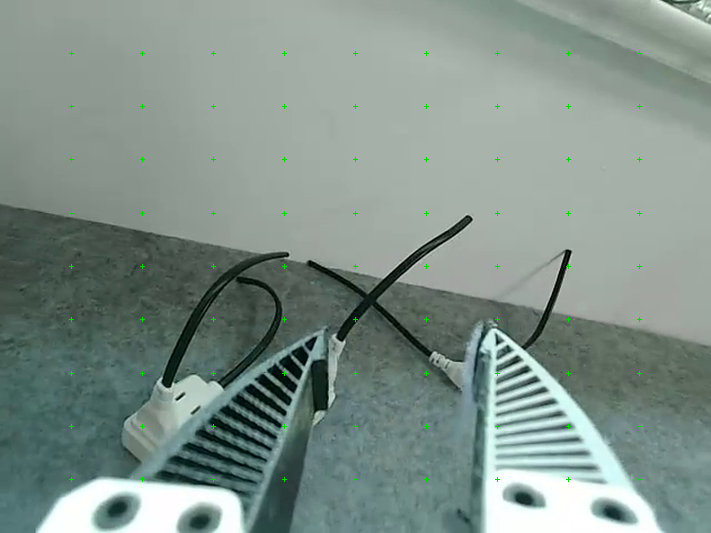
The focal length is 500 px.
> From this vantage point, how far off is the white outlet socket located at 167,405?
approximately 9.4 inches
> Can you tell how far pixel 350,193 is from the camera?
approximately 15.2 inches
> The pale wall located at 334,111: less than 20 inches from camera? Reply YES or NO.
YES
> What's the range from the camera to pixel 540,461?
approximately 3.1 inches
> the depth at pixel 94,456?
approximately 10.0 inches
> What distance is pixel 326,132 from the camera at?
approximately 13.8 inches
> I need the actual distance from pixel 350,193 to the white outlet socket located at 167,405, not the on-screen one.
approximately 8.3 inches
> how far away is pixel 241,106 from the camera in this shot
approximately 13.1 inches
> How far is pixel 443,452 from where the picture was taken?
approximately 12.9 inches
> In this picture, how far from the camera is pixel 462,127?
approximately 14.1 inches
